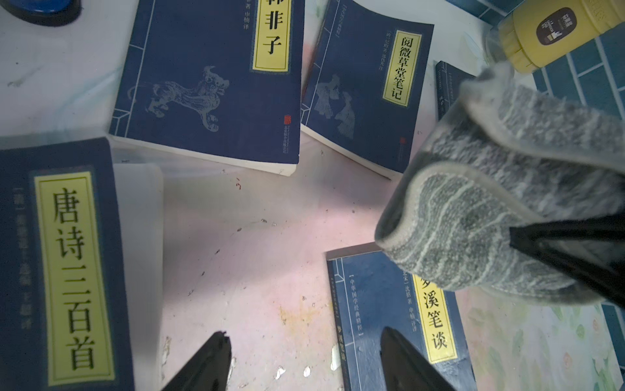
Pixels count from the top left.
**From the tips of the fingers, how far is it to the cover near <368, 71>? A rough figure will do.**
10 in

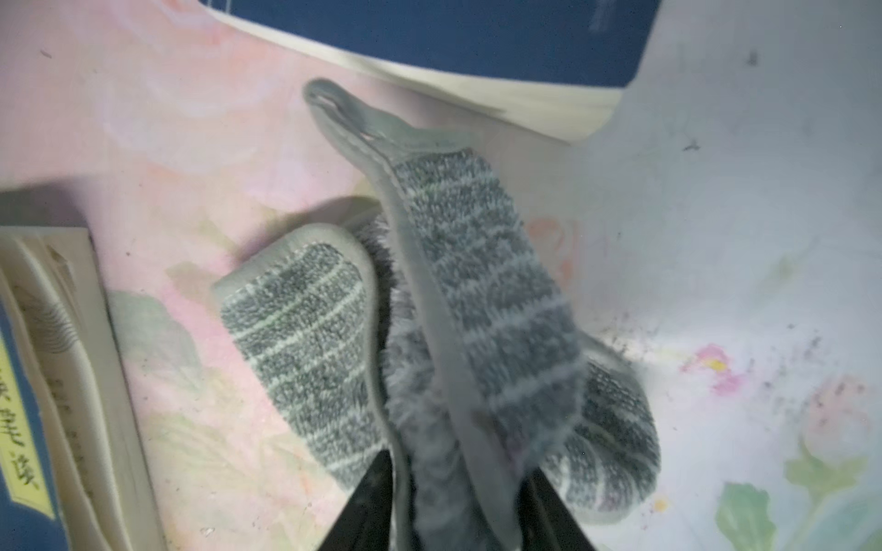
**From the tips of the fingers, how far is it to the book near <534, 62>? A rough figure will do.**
4 in

